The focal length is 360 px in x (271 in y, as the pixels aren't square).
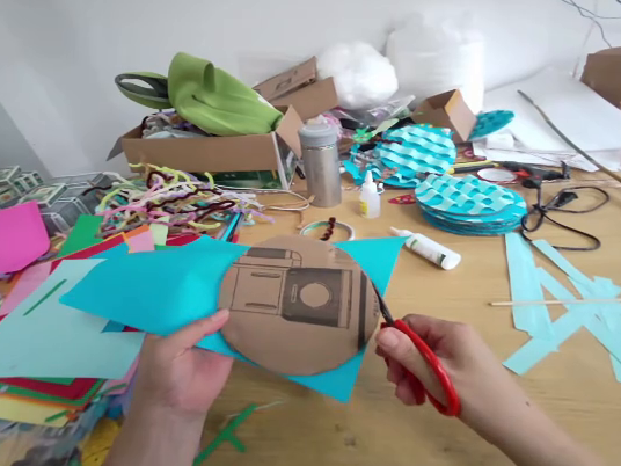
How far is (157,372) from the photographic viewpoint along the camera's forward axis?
313 millimetres

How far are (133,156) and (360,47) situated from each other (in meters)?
0.728

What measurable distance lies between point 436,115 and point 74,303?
804mm

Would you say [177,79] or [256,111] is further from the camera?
[256,111]

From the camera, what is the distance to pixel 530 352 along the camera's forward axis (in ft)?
1.402

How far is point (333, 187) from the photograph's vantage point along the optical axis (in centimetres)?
67.3

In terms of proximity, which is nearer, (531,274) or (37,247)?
(531,274)

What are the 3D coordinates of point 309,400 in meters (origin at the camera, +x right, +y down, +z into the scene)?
(-0.002, 0.207, 0.415)

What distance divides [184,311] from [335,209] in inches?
15.72

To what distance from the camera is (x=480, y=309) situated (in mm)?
476

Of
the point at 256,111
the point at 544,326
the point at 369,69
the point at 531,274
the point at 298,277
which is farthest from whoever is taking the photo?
the point at 369,69

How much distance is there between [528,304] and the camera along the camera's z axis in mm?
478

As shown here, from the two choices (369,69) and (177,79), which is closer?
(177,79)

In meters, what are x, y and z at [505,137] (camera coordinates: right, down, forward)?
(0.463, -0.296, 0.827)

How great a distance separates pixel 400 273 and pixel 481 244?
0.482ft

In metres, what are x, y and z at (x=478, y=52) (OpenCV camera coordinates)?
(0.460, -0.638, 0.872)

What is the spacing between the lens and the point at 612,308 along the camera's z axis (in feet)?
1.529

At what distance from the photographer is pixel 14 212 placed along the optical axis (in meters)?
0.685

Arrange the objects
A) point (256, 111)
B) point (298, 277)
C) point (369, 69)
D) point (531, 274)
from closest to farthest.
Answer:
1. point (298, 277)
2. point (531, 274)
3. point (256, 111)
4. point (369, 69)

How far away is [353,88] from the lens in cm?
86.7

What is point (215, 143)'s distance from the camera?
2.124 ft

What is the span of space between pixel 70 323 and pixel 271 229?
32.0 centimetres

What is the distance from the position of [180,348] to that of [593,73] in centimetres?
123.3
